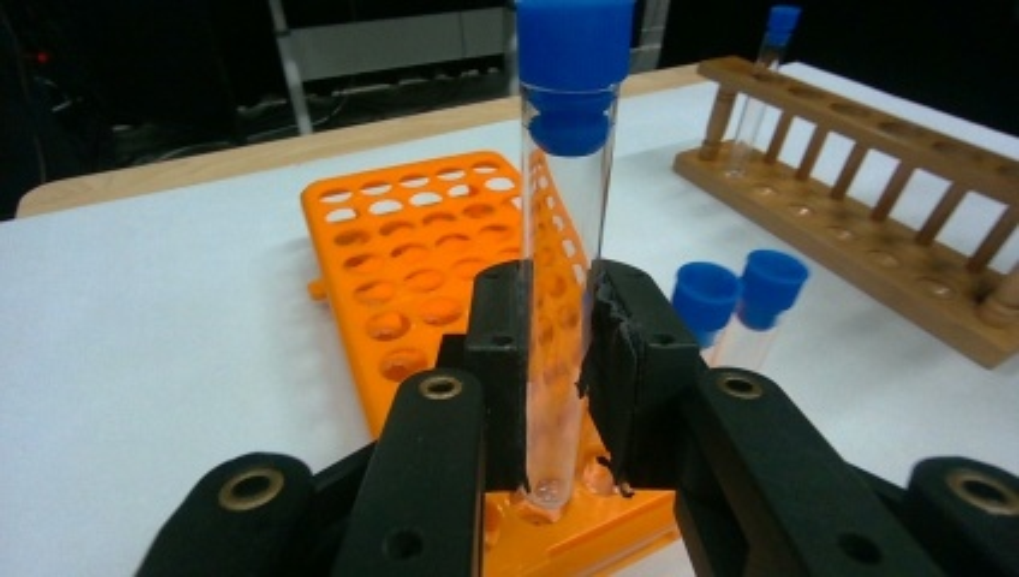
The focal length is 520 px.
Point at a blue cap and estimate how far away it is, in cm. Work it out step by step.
Position in the image: (705, 294)
Edges: (677, 289), (729, 315)
Apparent span = √((729 - 677)² + (315 - 289)²) = 58 px
Real span ≈ 1.4 cm
Distance from the camera = focal length · real span / apparent span = 520 · 1.4 / 58 = 12.6 cm
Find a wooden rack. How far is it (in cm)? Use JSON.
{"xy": [936, 282], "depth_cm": 29.7}
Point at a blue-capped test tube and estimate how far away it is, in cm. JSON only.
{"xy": [777, 39], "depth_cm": 32.9}
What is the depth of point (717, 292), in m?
0.131
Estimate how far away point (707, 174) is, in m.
0.392
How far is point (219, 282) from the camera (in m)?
0.303
